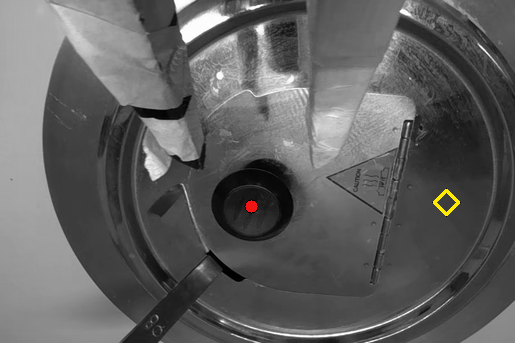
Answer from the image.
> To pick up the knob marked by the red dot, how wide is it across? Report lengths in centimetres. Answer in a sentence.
I'd estimate 4.4 centimeters.
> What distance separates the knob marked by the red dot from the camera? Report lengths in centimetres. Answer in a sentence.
The camera is 19.5 centimeters from the knob marked by the red dot.
